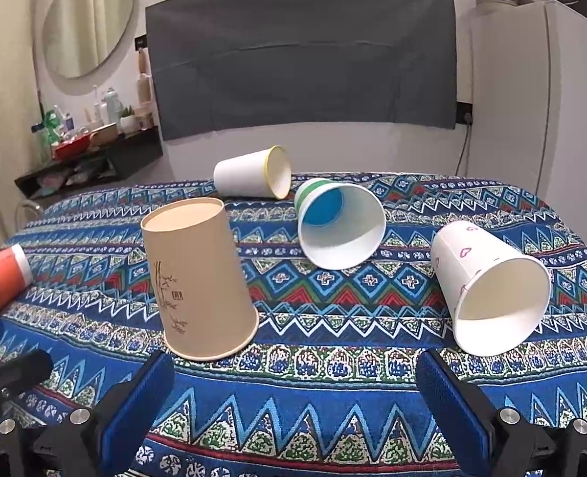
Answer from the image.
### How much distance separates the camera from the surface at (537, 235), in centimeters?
28

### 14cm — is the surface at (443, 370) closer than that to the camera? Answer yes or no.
yes

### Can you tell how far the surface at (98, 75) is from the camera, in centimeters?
97

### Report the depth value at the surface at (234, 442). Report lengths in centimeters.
13

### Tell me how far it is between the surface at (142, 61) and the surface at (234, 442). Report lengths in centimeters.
132

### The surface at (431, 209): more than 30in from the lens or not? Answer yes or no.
no

